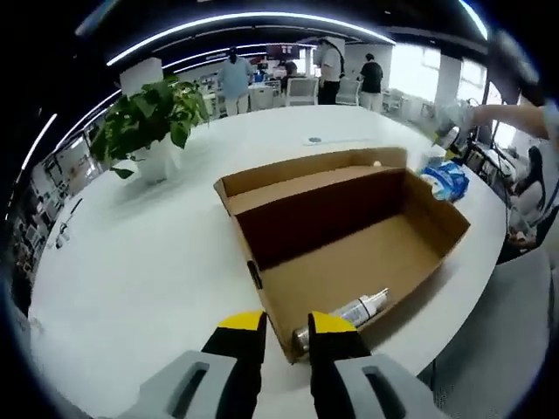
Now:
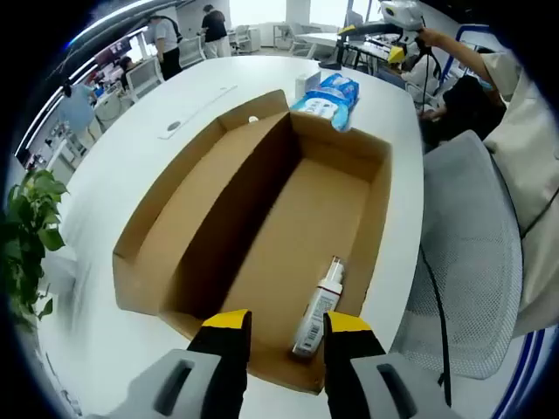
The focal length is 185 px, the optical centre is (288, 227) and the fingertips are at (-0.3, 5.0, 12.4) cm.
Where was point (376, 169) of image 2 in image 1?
[449, 246]
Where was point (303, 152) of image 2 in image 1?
[403, 209]
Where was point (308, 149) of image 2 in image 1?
[408, 209]
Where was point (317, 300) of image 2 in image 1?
[352, 309]
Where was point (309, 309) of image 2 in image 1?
[339, 311]
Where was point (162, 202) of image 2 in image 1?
[277, 180]
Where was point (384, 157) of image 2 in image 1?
[460, 236]
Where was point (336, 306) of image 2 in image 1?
[361, 326]
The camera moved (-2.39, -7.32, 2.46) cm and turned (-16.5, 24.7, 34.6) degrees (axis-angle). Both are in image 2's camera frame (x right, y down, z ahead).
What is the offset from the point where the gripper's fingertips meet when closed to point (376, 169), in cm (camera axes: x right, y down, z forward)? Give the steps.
In image 1: (449, 246)
Lens distortion: too large to triangulate
Estimated depth: about 24.9 cm
Right of the camera: about 13.6 cm
Down from the camera: about -8.8 cm
From the fingertips = (right, down, depth) - fingertips = (13.6, -8.8, 24.9) - (-0.3, 5.0, 12.4) = (13.9, -13.8, 12.5) cm
Between the fingers? no
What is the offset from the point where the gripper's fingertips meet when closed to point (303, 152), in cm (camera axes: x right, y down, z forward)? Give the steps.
In image 1: (403, 209)
Lens distortion: too large to triangulate
Estimated depth: about 28.5 cm
Right of the camera: about 2.5 cm
Down from the camera: about -12.4 cm
From the fingertips = (right, down, depth) - fingertips = (2.5, -12.4, 28.5) - (-0.3, 5.0, 12.4) = (2.8, -17.4, 16.1) cm
Between the fingers? no
